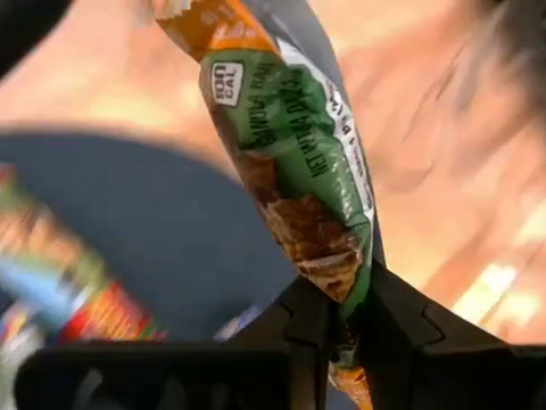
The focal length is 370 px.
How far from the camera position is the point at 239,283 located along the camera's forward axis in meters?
0.263

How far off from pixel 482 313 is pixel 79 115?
1.294 ft

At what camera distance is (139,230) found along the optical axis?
0.243 metres

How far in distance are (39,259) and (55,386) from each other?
0.656 feet

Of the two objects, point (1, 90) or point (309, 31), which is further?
point (1, 90)

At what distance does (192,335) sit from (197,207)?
3.32 inches

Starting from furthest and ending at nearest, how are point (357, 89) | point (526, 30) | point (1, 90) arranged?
point (526, 30) → point (357, 89) → point (1, 90)

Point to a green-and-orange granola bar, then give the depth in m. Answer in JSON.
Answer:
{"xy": [297, 148], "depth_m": 0.068}

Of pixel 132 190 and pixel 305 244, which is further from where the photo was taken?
pixel 132 190

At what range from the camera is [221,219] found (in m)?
0.265

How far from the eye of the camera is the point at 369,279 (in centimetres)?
8.1

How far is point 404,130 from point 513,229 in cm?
18.7

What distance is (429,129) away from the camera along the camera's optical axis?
36.4 centimetres

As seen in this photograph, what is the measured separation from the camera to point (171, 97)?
0.869ft

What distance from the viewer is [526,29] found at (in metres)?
0.431

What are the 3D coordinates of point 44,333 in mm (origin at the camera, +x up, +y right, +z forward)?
(-68, -120, 206)

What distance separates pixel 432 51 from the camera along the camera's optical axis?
15.14 inches

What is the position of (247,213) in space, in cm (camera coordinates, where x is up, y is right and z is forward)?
(-0.6, -1.8, 27.4)
